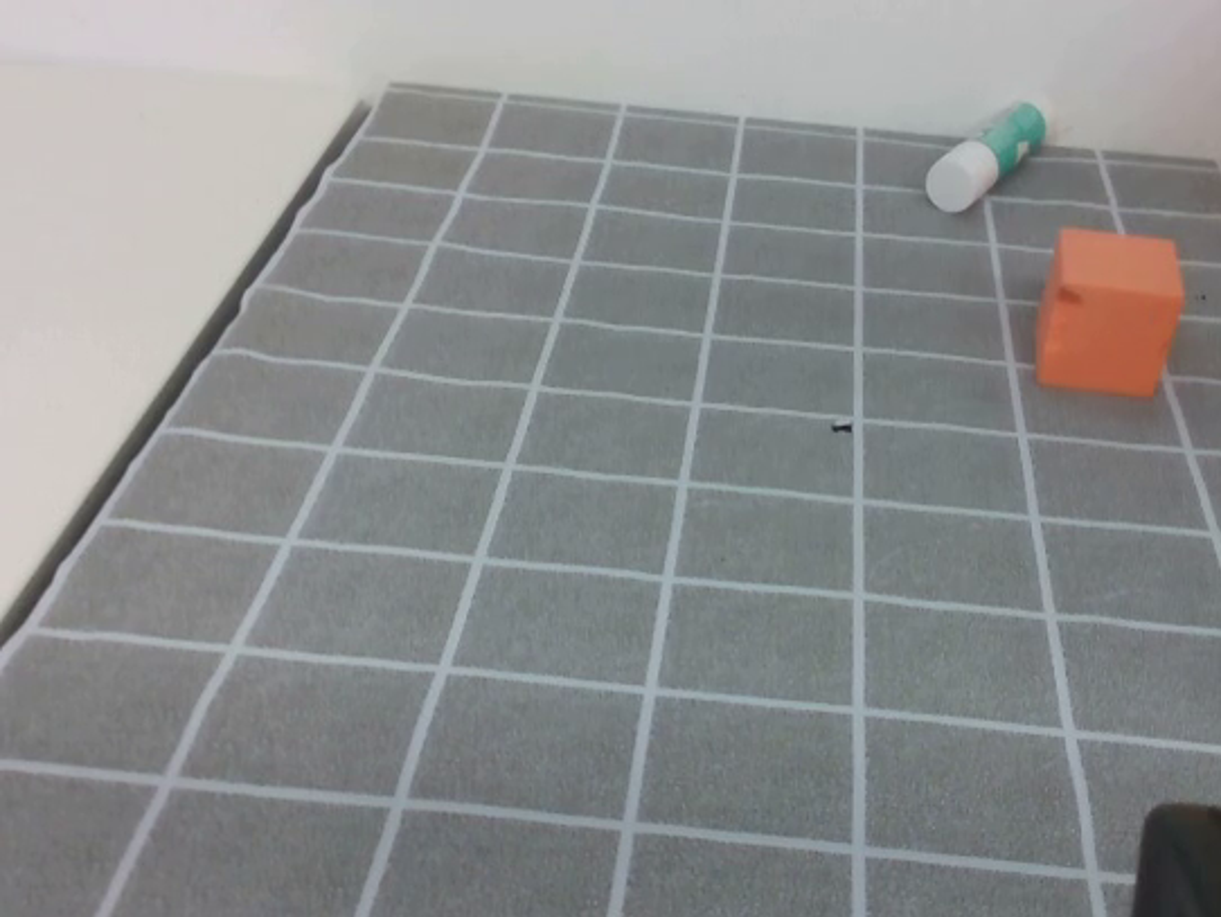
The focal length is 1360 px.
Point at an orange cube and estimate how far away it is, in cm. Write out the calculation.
Location: (1109, 316)
Edges: (1101, 389), (1119, 235)
Size in the image = sqrt((1119 - 1101)^2 + (389 - 235)^2) = 155 px
Real size ≈ 4.8 cm
Depth = focal length * real size / size in the image = 1360 * 4.8 / 155 = 42.1 cm
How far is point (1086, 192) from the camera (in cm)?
52.9
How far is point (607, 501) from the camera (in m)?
0.371
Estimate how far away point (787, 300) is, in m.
0.457
